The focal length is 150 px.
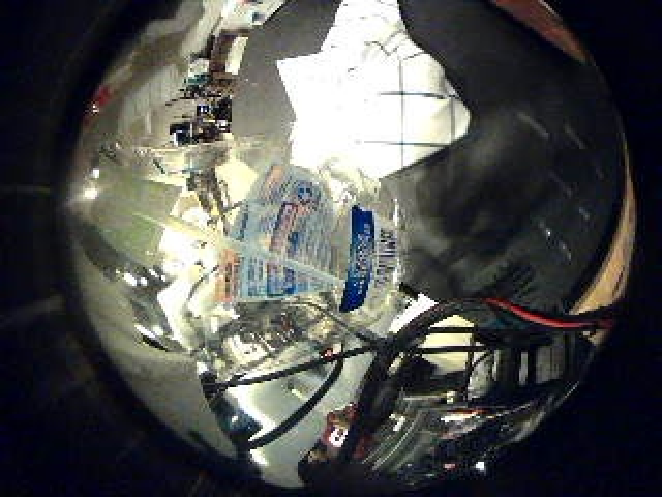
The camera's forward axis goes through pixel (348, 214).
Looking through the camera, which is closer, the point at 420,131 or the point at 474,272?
the point at 420,131

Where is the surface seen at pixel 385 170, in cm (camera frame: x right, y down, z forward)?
(4.2, -5.2, 19.7)

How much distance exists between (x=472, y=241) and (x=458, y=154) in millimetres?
122

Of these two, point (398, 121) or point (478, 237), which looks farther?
point (478, 237)

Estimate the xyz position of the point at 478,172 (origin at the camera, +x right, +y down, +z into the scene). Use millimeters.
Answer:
(158, -48, 159)

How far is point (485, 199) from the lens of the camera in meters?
0.163

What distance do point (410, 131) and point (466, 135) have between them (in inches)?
3.11

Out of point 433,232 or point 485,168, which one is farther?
point 433,232

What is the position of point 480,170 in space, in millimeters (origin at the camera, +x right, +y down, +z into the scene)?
(161, -50, 157)

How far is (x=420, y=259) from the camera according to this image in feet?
0.785

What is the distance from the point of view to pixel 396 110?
151 mm

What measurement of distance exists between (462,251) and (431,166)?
13.3 centimetres

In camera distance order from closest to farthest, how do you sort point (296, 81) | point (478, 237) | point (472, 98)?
point (472, 98) < point (478, 237) < point (296, 81)

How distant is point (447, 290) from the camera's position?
0.735 feet

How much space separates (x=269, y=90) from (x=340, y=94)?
291 millimetres

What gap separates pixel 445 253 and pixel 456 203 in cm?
8.0

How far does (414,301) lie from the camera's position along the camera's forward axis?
1.185 feet

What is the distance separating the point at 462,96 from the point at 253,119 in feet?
1.814

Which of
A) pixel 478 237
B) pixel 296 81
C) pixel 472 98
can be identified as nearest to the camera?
pixel 472 98

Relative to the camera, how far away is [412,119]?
146 millimetres

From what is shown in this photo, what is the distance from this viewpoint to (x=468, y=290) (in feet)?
0.664

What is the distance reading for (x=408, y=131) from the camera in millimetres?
153

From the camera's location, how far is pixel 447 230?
7.98 inches
